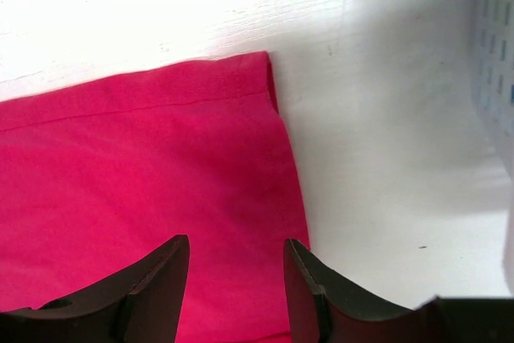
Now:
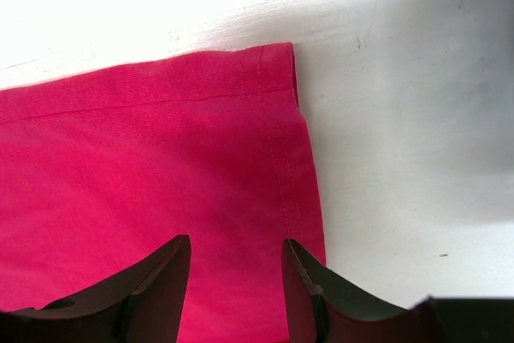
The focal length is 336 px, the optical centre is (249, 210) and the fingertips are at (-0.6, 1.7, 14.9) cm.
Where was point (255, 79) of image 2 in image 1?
[234, 84]
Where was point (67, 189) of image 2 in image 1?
[69, 189]
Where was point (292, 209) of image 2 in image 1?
[276, 204]
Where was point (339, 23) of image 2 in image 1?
[311, 33]
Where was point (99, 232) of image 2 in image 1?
[99, 229]
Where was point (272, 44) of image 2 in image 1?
[250, 53]
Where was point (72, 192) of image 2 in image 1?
[74, 192]
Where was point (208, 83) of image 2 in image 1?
[194, 88]
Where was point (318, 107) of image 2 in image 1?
[295, 109]
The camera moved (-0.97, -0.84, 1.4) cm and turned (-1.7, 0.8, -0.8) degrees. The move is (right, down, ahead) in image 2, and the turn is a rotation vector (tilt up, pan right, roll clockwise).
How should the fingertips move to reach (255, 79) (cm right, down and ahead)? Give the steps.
Same point in image 1: (234, 84)
Lens distortion: small
Corrected for the turn = (234, 84) rotated by (1.7, -0.8, 0.8) degrees = (231, 72)
Parallax in x = 231 - 255 = -24 px
Pixels from centre = 231 - 249 = -18 px
Depth = (focal length * move right - pixels from centre * move ahead) / parallax = (336 * (-0.97) - (-18) * 1.4) / (-24) = (-325.92 - (-25.2)) / (-24) = -300.72 / (-24) = 12.5 cm
Right of the camera = (x - centre x) * depth / focal length = (255 - 249) * 12.5 / 336 = 0.2 cm
Down from the camera = (y - centre y) * depth / focal length = (79 - 210) * 12.5 / 336 = -4.9 cm
Offset = (right, down, depth) - fingertips = (0.2, -4.9, 12.5) - (-0.6, 1.7, 14.9) = (0.8, -6.6, -2.4) cm
Between the fingers? no
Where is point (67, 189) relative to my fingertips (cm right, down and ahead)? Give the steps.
Same point in image 1: (69, 189)
Lens distortion: small
Corrected for the turn = (69, 189) rotated by (1.7, -0.8, 0.8) degrees = (63, 176)
Parallax in y = 176 - 189 = -13 px
Pixels from centre = 176 - 210 = -34 px
Depth = (focal length * move down - pixels from centre * move ahead) / parallax = (336 * (-0.84) - (-34) * 1.4) / (-13) = (-282.24 - (-47.6)) / (-13) = -234.64 / (-13) = 18.0 cm
Right of the camera ~ -9.9 cm
Down from the camera ~ -1.1 cm
Offset = (right, down, depth) - fingertips = (-9.9, -1.1, 18.0) - (-0.6, 1.7, 14.9) = (-9.3, -2.8, 3.1) cm
Between the fingers? no
